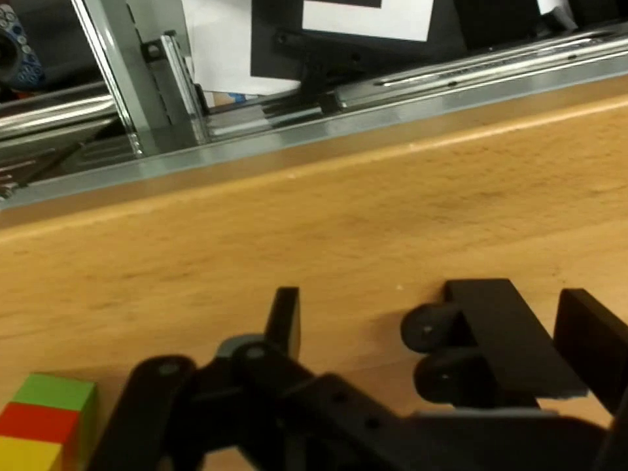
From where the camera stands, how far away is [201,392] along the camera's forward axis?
4.31 inches

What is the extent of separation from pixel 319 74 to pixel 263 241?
0.23 metres

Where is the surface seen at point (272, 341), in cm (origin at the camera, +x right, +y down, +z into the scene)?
(-1.1, 2.7, 12.4)

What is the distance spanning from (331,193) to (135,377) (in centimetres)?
12.2

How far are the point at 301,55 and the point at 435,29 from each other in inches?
4.45

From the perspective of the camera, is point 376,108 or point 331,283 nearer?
point 331,283

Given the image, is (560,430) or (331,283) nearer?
(560,430)

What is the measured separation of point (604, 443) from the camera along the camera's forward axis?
7.5 cm

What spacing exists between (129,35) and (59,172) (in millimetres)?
144

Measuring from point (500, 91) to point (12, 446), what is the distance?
279 mm

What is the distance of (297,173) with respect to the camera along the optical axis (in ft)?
0.67

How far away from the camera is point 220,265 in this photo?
0.22 meters

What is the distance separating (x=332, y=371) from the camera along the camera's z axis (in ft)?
0.83

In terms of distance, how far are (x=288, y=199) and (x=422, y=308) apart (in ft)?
0.25

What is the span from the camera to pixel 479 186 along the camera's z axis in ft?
0.68

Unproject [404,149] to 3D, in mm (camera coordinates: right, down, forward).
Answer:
(38, -36, 201)

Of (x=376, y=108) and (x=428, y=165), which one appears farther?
(x=376, y=108)

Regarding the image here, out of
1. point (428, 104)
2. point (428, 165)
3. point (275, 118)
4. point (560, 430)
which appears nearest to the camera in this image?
point (560, 430)

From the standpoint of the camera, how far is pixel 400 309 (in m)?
0.24

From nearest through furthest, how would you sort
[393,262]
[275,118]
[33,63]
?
[393,262] < [275,118] < [33,63]

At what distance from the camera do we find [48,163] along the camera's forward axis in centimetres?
32.1

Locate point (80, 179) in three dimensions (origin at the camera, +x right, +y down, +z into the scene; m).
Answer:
(-0.127, -0.030, 0.269)

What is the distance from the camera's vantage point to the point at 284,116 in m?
0.30
